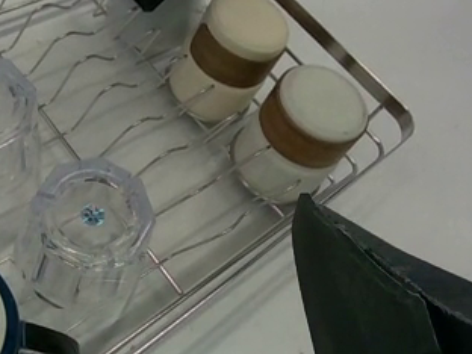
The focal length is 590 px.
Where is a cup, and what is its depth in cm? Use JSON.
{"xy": [82, 244], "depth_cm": 30.6}
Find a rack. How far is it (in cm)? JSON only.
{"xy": [108, 105], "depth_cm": 49.4}
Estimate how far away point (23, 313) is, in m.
0.386
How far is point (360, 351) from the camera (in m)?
0.103
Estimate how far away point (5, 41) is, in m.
0.506
